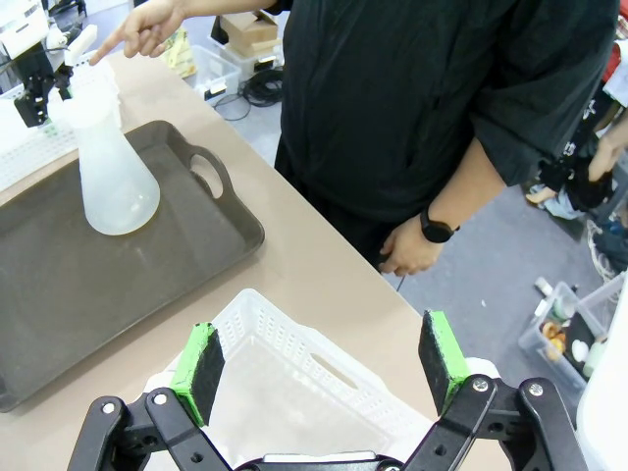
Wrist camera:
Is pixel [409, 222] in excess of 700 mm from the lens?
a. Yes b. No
b.
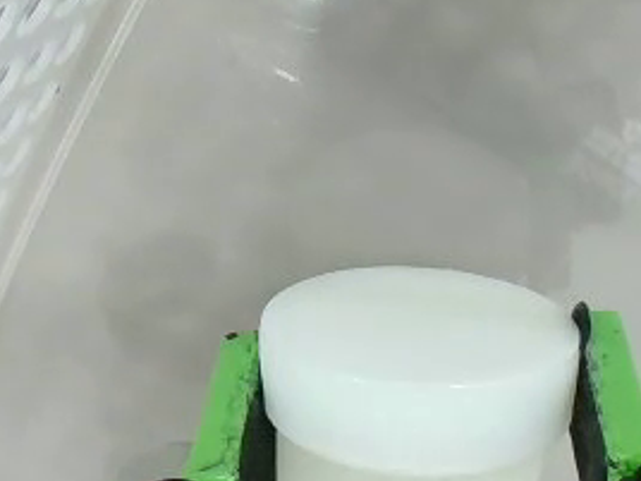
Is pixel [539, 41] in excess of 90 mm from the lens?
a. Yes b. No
a.
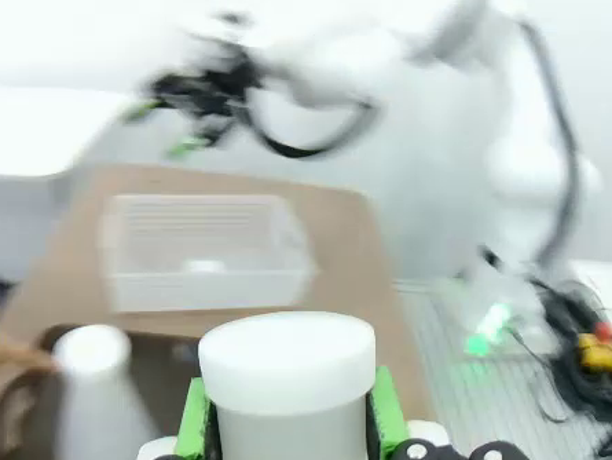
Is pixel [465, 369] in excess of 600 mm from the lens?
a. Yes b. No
a.
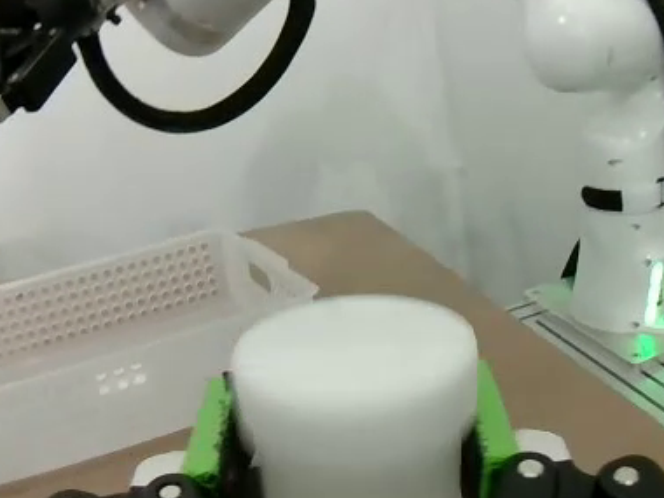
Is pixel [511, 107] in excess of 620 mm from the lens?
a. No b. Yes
b.
